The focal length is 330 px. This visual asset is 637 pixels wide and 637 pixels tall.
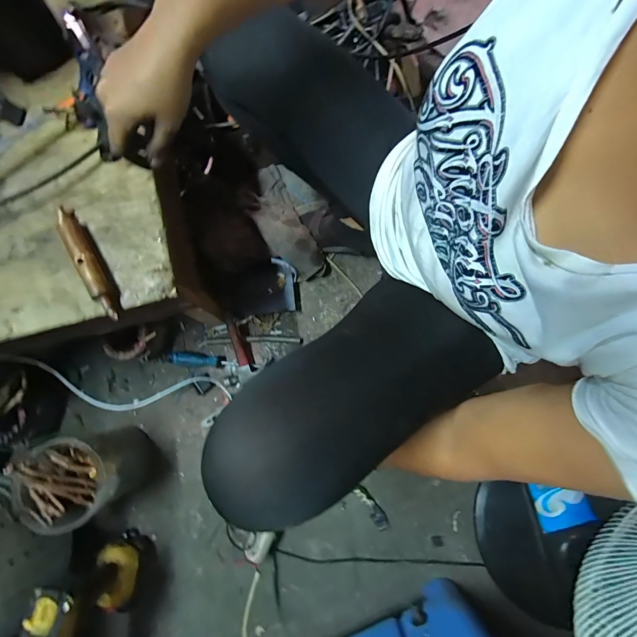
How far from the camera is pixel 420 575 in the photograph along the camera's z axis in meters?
0.631

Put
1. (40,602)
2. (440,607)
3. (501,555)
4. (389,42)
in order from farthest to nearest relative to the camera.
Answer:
(389,42) → (501,555) → (440,607) → (40,602)

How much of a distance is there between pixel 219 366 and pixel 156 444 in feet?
0.684

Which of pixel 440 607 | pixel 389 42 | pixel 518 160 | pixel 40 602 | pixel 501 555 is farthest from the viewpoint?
pixel 389 42

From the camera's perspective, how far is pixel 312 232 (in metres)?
0.731

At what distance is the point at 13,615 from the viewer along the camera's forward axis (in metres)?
0.501

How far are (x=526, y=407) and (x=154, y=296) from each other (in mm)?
417

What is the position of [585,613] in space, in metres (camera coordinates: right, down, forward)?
(0.298, 0.329, 0.363)

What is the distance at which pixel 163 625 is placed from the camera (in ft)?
2.008

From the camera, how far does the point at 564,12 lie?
0.166 m

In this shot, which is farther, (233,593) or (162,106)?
(233,593)

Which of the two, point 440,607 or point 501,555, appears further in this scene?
point 501,555

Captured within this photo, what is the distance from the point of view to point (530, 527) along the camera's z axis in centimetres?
61.8

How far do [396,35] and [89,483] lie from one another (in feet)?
3.509

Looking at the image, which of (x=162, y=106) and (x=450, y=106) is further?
(x=162, y=106)

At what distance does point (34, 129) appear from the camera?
435 millimetres

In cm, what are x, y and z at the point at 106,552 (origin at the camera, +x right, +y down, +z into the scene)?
(-38.5, 42.5, 59.2)

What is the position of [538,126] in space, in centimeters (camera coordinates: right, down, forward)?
(12.4, -10.8, 18.4)

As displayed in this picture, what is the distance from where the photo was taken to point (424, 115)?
258 mm

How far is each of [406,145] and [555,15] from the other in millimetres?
263

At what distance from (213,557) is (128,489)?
0.214 meters

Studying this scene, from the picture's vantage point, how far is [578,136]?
17.8cm

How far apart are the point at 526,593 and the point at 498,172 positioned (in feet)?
2.527
